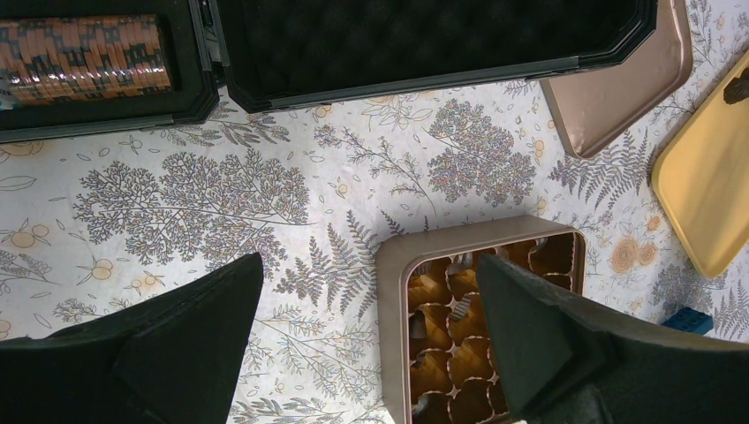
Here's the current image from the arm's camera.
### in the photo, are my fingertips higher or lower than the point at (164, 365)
In the photo, the fingertips appear higher than the point at (164, 365).

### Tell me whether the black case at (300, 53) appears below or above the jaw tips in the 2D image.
The black case at (300, 53) appears above the jaw tips in the 2D image.

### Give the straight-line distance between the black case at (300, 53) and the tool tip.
Distance from the claw tips to the black case at (300, 53) is estimated at 13.9 cm.

